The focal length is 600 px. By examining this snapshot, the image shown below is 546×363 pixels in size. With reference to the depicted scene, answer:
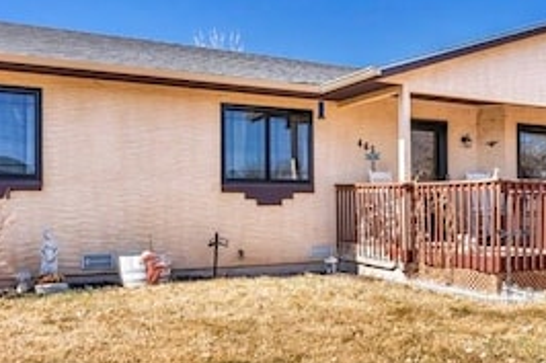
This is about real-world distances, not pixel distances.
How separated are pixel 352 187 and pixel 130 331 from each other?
18.1 feet

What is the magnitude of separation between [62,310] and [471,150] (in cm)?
883

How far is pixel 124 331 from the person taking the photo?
19.6ft

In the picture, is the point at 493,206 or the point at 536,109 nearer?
the point at 493,206

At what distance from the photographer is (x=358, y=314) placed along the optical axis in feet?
21.5

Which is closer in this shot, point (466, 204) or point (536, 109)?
point (466, 204)

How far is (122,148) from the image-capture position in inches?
383

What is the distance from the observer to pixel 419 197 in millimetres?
8724

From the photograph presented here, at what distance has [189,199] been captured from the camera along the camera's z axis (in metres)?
10.0

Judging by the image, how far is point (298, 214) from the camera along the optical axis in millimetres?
10689

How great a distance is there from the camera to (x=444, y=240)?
27.2 feet

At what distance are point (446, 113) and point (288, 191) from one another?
403 cm

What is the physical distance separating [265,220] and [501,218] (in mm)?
4239

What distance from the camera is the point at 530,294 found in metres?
7.28

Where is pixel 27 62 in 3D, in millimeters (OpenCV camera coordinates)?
(-3304, -1625, 8854)

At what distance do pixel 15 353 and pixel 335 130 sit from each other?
23.4 ft

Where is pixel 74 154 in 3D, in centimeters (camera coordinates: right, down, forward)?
(-289, -38, 947)

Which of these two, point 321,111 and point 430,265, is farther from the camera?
point 321,111

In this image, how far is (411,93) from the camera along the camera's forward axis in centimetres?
976

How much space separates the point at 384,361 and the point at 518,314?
248 cm

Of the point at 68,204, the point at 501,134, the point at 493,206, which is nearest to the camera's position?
the point at 493,206

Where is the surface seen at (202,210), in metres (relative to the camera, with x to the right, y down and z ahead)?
(-1.10, 0.49, 10.08)

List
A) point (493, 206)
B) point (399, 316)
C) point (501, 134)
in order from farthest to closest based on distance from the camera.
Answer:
point (501, 134), point (493, 206), point (399, 316)
